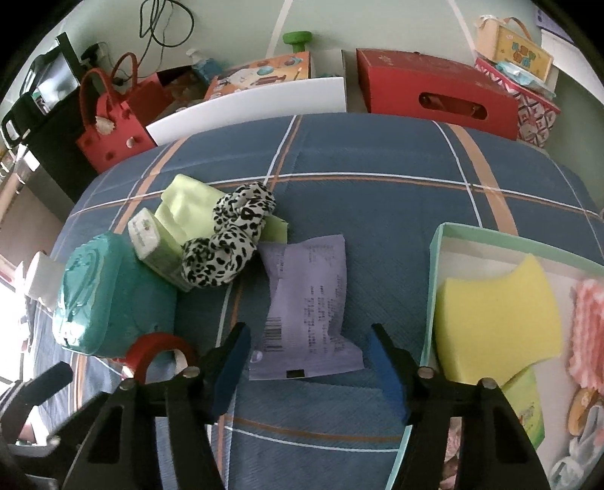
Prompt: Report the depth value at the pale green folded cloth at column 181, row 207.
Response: Roughly 21.0 centimeters.

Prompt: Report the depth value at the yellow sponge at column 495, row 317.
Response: Roughly 9.4 centimeters.

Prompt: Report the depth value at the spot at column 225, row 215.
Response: Roughly 17.3 centimeters.

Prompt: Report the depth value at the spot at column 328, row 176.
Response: Roughly 20.5 centimeters.

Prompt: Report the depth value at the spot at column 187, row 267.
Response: Roughly 13.2 centimeters.

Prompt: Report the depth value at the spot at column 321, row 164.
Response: Roughly 21.5 centimeters.

